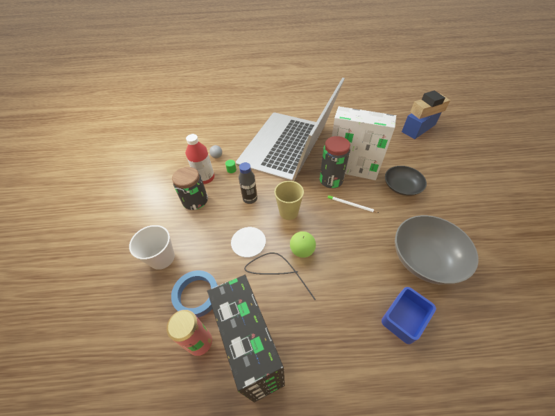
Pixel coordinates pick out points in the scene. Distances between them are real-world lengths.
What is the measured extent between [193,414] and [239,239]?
378mm

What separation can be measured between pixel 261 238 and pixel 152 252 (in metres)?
0.283

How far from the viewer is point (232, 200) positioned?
32.75 inches

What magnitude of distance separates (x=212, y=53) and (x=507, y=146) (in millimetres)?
1344

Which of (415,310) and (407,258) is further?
(407,258)

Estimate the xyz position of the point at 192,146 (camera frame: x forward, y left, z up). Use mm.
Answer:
(777, 236, 170)

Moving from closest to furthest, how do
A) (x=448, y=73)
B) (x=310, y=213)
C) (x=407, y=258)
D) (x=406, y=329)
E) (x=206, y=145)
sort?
(x=406, y=329), (x=407, y=258), (x=310, y=213), (x=206, y=145), (x=448, y=73)

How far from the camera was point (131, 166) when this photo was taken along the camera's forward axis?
93.4 cm

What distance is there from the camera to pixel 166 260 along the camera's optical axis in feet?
2.220

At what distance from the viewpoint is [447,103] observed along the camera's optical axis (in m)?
0.937

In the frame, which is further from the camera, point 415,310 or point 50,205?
point 50,205

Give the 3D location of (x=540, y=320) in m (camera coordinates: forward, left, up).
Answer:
(0.601, -0.564, -0.242)

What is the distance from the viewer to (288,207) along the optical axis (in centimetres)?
72.3

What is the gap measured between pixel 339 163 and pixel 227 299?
49.2 cm

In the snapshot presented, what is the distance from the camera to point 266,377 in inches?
14.36

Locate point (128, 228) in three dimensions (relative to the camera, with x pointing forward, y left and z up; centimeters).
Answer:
(77.9, 41.4, -5.7)

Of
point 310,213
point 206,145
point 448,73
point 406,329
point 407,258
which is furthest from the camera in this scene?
point 448,73

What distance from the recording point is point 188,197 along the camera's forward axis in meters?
0.763

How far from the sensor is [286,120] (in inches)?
41.12

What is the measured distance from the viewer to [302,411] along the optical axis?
0.516 m

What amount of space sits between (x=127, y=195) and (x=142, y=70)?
816 millimetres

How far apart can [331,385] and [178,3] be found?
2.355 metres
